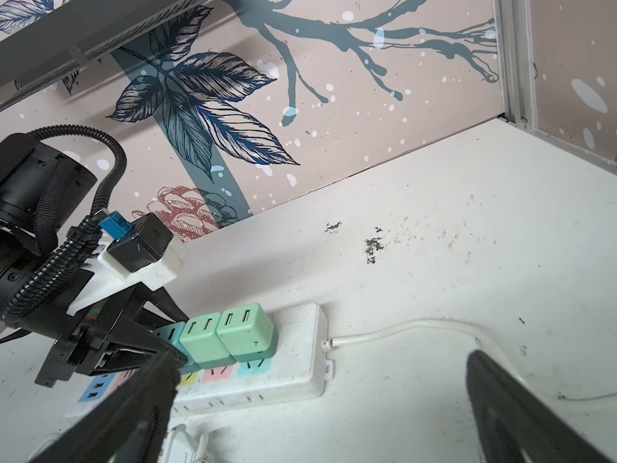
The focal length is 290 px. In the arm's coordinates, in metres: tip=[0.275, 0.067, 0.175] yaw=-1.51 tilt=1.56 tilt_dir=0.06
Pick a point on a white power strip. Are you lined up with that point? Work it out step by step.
White power strip: pixel (283, 378)
Going straight down, the gripper lands: below the picture
Error right in the picture ≈ -0.086 m
Error up in the picture ≈ 0.095 m
Picture right, in the arm's axes = (cos(yaw), sin(yaw)) = (cos(-1.51), sin(-1.51)) = (0.061, -0.998)
Picture up, in the arm's axes = (-sin(yaw), cos(yaw)) = (0.998, 0.061)
Move = error right × picture right + error up × picture up = -0.086 × (0.061, -0.998) + 0.095 × (0.998, 0.061) = (0.090, 0.092) m
Goal = tip + move = (0.275, 0.067) + (0.090, 0.092) = (0.365, 0.159) m
Length of the move = √(0.090² + 0.092²) = 0.129 m
Lined up (within 0.02 m)? 0.129 ≥ 0.02, so no
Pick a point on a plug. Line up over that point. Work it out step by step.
Plug: pixel (248, 333)
Going straight down, the gripper lands: below the picture
Error right in the picture ≈ -0.102 m
Error up in the picture ≈ 0.113 m
Picture right, in the arm's axes = (cos(yaw), sin(yaw)) = (cos(-1.51), sin(-1.51)) = (0.061, -0.998)
Picture up, in the arm's axes = (-sin(yaw), cos(yaw)) = (0.998, 0.061)
Move = error right × picture right + error up × picture up = -0.102 × (0.061, -0.998) + 0.113 × (0.998, 0.061) = (0.107, 0.109) m
Goal = tip + move = (0.275, 0.067) + (0.107, 0.109) = (0.382, 0.176) m
Length of the move = √(0.107² + 0.109²) = 0.153 m
Already lined up (within 0.02 m)? 0.153 ≥ 0.02, so no
